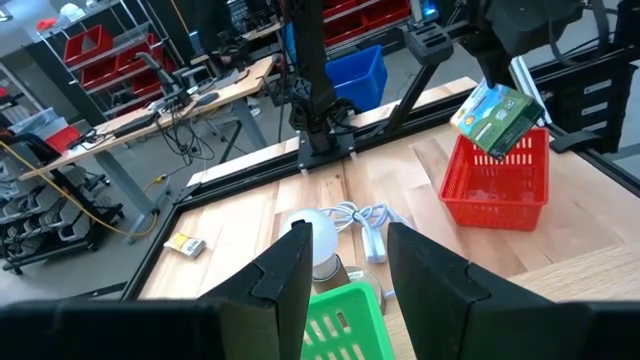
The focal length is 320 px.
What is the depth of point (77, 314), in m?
0.035
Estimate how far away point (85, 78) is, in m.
4.352
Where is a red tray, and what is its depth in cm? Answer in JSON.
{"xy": [98, 38], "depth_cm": 414.9}
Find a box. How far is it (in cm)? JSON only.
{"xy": [498, 113], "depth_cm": 37.7}
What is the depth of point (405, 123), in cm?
66.3
